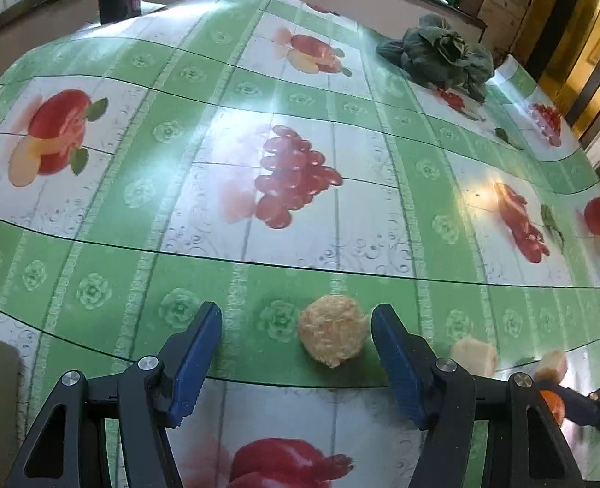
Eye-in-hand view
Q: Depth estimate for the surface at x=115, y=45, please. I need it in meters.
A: about 0.175 m
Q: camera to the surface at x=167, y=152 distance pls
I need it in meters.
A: about 0.173 m
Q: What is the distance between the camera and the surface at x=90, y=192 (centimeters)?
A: about 14.7 cm
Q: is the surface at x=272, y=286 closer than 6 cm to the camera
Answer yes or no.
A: no
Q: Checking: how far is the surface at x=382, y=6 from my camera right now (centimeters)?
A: about 80.5 cm
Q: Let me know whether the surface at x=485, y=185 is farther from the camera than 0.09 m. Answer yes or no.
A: yes
